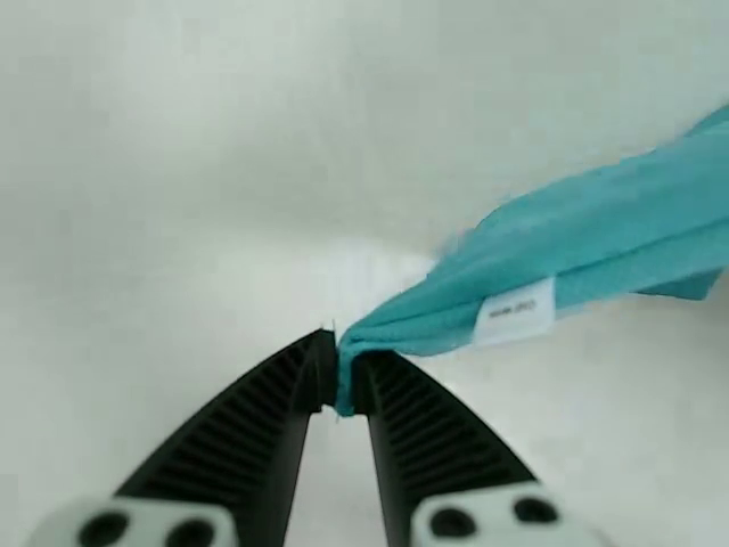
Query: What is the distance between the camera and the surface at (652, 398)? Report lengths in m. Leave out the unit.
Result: 0.251
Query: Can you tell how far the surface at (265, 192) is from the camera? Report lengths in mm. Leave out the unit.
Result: 256
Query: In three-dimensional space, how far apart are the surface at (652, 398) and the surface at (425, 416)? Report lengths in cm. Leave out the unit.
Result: 20.3
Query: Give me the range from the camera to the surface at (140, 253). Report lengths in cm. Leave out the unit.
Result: 27.2
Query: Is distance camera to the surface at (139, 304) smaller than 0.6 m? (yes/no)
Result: yes
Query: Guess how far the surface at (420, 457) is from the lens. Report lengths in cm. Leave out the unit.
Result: 9.0
